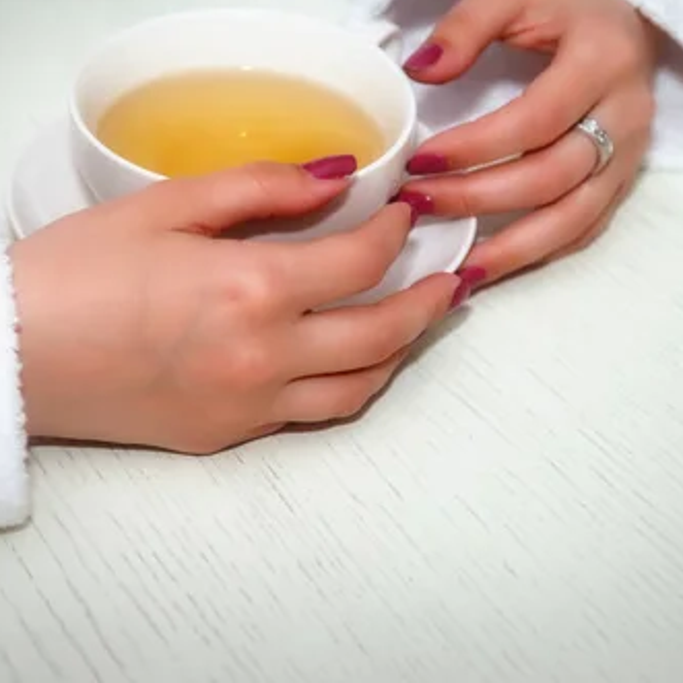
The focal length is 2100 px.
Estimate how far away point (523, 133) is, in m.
0.633
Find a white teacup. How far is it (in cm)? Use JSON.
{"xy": [263, 52], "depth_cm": 64.5}
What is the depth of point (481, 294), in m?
0.633
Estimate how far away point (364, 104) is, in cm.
63.4
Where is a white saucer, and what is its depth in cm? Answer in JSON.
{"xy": [71, 194], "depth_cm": 61.9}
